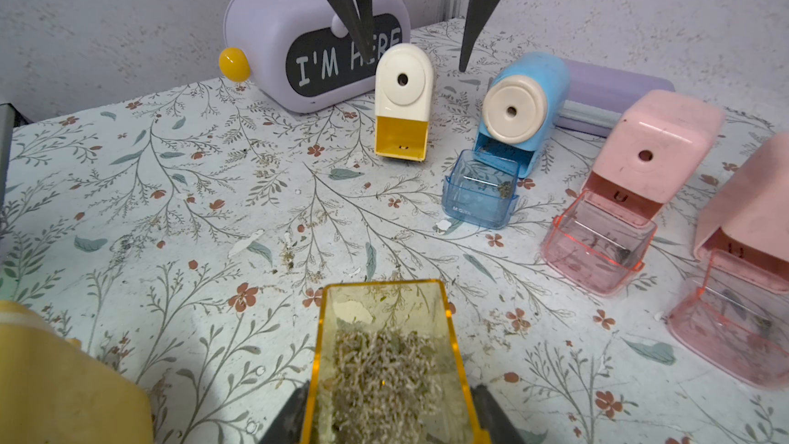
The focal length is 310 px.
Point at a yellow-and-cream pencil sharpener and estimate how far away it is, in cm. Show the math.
Location: (405, 72)
Opposite edges: (375, 98), (431, 104)
Size in pixels = √((431 − 375)² + (104 − 98)²) = 56 px
Physical size ≈ 4.5 cm
Depth = focal length × physical size / size in pixels = 310 × 4.5 / 56 = 24.9 cm
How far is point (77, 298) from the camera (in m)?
0.200
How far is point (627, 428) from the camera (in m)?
0.157
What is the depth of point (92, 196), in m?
0.265
